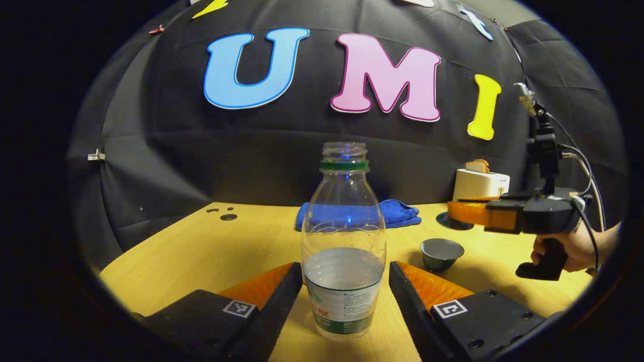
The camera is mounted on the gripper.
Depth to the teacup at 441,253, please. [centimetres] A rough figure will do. About 25 centimetres.
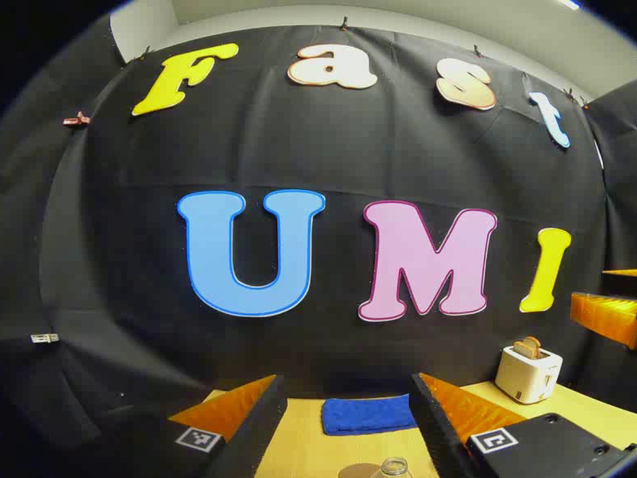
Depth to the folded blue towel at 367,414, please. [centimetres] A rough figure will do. About 53 centimetres.
